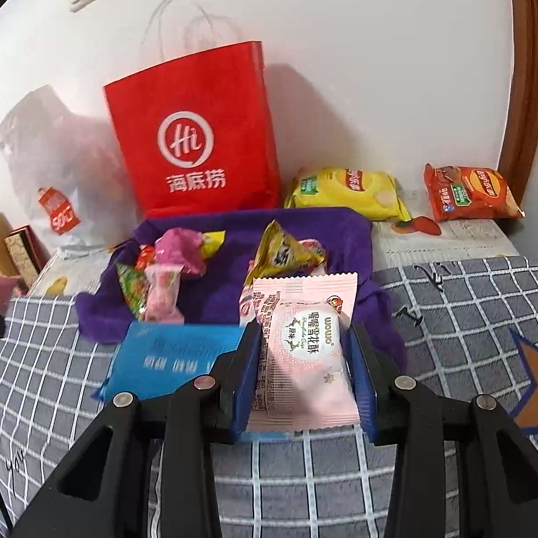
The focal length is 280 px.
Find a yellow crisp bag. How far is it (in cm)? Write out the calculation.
Pixel: (349, 191)
Edge pixels: (293, 183), (403, 200)
Size in pixels = √((403 − 293)² + (200 − 183)²) = 111 px
Physical size ≈ 17.9 cm
Depth = focal length × physical size / size in pixels = 280 × 17.9 / 111 = 45.2 cm
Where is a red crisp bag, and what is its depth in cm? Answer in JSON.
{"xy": [470, 193], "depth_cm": 41.1}
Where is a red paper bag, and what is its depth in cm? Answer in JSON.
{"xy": [197, 135], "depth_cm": 32.4}
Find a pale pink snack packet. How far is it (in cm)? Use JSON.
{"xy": [306, 350], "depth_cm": 10.2}
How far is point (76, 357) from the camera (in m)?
0.25
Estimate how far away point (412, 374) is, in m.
0.23
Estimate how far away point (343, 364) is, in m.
0.10
